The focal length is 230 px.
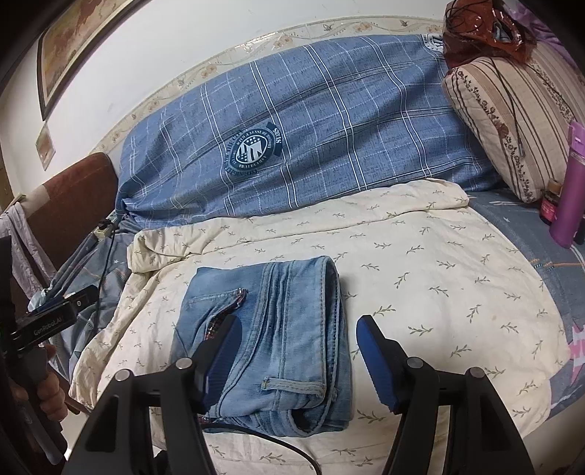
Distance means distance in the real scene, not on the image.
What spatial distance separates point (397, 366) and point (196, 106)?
2.288 feet

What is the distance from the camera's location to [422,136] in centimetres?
41.8

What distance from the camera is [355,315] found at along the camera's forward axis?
9.71 inches

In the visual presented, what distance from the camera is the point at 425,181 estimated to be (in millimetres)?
414

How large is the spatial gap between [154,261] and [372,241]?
502 mm

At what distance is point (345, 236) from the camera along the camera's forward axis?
1.240 ft

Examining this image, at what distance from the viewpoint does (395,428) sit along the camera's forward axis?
0.134 m

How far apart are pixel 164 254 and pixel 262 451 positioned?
0.504 m

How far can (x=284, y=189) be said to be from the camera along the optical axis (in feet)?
1.715

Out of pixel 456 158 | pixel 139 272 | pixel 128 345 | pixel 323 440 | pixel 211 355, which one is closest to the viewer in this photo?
pixel 211 355

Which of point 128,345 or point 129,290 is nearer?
point 128,345

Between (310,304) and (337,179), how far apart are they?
340 millimetres

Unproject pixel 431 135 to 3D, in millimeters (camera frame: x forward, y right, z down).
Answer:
(410, 312, -242)

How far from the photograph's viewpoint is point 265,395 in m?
0.154

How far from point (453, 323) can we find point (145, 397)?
0.268 metres

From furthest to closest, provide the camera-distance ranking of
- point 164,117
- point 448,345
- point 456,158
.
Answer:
point 164,117
point 456,158
point 448,345

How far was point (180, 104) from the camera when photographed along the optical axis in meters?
0.534

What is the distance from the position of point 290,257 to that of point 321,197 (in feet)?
0.583

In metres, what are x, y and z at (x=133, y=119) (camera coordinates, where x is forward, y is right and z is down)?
(0.768, -0.746, -0.577)

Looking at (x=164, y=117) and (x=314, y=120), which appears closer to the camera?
(x=314, y=120)

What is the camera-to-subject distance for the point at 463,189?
0.423 metres

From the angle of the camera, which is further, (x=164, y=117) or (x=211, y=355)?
(x=164, y=117)

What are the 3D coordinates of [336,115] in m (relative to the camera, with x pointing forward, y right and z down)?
(0.471, 0.100, -0.290)
